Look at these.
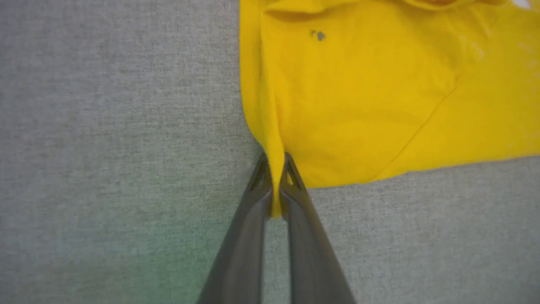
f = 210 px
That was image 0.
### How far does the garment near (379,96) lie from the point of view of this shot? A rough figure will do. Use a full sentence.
The camera's distance to the garment near (379,96) comes out to 0.10 m.

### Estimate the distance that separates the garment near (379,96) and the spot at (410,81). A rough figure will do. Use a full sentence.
The direct distance between the garment near (379,96) and the spot at (410,81) works out to 0.02 m.

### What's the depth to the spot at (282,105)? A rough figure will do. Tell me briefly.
The spot at (282,105) is at a depth of 0.10 m.

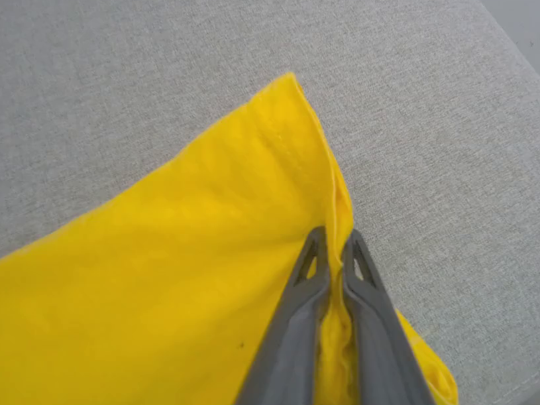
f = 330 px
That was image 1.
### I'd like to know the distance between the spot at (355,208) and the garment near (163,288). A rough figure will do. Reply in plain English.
Straight-line distance, the spot at (355,208) to the garment near (163,288): 0.09 m.

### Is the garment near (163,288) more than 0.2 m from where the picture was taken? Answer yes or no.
no

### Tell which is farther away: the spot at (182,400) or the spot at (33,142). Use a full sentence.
Looking at the spot at (182,400) and the spot at (33,142), the one further back is the spot at (33,142).

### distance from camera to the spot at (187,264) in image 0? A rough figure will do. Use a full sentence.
The camera sees the spot at (187,264) in image 0 at a depth of 0.09 m.

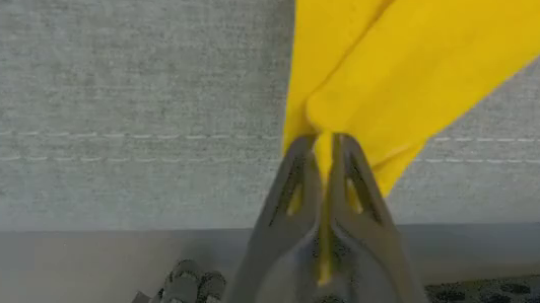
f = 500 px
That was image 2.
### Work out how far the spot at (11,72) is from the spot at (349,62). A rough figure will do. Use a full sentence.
The distance of the spot at (11,72) from the spot at (349,62) is about 0.08 m.

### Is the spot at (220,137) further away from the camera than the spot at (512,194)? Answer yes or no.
no

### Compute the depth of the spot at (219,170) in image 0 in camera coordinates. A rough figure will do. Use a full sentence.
From the lens, the spot at (219,170) in image 0 is about 0.09 m away.

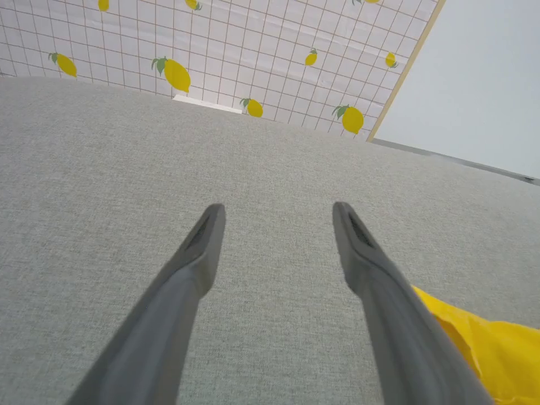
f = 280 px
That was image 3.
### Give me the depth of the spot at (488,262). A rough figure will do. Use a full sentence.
The spot at (488,262) lies at roughly 0.28 m from the camera.

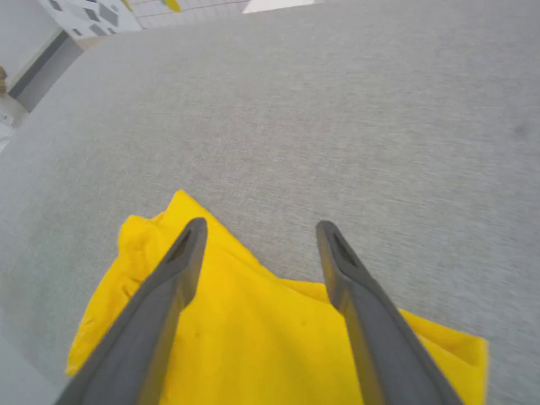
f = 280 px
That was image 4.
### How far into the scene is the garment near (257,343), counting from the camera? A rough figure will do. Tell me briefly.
The depth of the garment near (257,343) is 0.17 m.

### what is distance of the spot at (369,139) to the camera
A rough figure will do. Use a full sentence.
Along the camera's viewing axis, the spot at (369,139) is 0.20 m out.

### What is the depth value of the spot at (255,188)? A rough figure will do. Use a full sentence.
The z-distance from the camera to the spot at (255,188) is 0.21 m.

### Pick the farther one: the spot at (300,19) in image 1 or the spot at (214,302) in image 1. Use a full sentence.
Of the spot at (300,19) in image 1 and the spot at (214,302) in image 1, the more remote from the camera is the spot at (300,19) in image 1.

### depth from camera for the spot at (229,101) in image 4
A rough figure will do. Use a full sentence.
The camera sees the spot at (229,101) in image 4 at a depth of 0.26 m.

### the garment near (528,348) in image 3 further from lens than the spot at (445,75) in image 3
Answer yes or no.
no

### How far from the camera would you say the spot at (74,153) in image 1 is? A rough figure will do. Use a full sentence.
Looking through the camera, the spot at (74,153) in image 1 is about 0.17 m away.

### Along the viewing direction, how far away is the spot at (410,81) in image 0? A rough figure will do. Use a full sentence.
Along the camera's viewing axis, the spot at (410,81) in image 0 is 0.10 m out.

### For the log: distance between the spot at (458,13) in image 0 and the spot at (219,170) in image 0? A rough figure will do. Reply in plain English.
Straight-line distance, the spot at (458,13) in image 0 to the spot at (219,170) in image 0: 0.15 m.

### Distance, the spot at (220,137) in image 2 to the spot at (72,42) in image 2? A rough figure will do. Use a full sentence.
The straight-line distance between the spot at (220,137) in image 2 and the spot at (72,42) in image 2 is 0.05 m.

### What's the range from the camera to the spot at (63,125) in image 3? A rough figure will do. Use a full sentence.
The distance from the camera to the spot at (63,125) in image 3 is 0.28 m.

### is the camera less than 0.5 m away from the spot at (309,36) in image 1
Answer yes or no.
yes

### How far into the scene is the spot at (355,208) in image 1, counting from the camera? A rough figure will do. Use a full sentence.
Measured from the camera, the spot at (355,208) in image 1 is 0.16 m away.

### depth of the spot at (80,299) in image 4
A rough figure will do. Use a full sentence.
Measured from the camera, the spot at (80,299) in image 4 is 0.23 m away.

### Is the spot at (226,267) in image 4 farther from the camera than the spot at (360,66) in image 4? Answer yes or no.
no

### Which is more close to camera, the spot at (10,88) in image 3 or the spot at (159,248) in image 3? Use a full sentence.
Checking the spot at (10,88) in image 3 against the spot at (159,248) in image 3, the one with less depth is the spot at (159,248) in image 3.

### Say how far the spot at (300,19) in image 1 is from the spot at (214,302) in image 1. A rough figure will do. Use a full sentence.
The distance of the spot at (300,19) in image 1 from the spot at (214,302) in image 1 is about 0.17 m.

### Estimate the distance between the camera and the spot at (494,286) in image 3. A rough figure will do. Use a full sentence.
The spot at (494,286) in image 3 appears at a camera distance of 0.26 m.

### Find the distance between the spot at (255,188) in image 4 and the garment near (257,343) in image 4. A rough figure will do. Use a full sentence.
The straight-line distance between the spot at (255,188) in image 4 and the garment near (257,343) in image 4 is 0.10 m.

